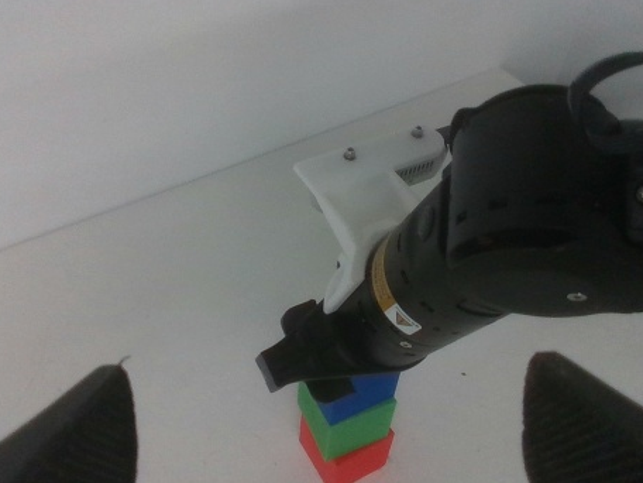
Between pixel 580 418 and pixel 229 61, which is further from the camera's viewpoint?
pixel 229 61

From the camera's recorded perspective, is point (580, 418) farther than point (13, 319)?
No

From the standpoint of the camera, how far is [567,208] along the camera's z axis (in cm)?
18.8

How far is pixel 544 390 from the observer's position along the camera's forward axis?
0.363 feet

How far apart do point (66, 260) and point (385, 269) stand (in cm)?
46.4

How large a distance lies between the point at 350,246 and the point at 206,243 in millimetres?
398

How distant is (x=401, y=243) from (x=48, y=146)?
0.470m

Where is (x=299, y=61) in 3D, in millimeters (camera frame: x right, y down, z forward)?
(-25, -203, 720)

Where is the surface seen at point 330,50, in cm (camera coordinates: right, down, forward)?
(1.0, -22.0, 73.7)

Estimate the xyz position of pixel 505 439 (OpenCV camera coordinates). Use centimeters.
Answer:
(15.0, 16.2, 52.8)

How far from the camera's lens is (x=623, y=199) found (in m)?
0.190

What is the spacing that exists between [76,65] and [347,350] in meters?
0.400

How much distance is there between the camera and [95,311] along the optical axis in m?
0.594

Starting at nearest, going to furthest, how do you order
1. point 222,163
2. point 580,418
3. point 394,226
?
point 580,418 < point 394,226 < point 222,163

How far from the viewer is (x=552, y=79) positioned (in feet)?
3.456

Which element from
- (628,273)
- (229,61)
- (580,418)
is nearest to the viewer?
(580,418)

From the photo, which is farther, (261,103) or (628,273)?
(261,103)

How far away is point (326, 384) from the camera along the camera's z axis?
0.390 meters

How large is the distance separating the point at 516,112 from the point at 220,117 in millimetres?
538

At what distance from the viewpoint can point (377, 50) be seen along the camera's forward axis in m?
0.781

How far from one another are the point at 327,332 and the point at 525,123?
160 millimetres

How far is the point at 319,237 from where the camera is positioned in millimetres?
675

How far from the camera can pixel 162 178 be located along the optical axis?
71.3cm
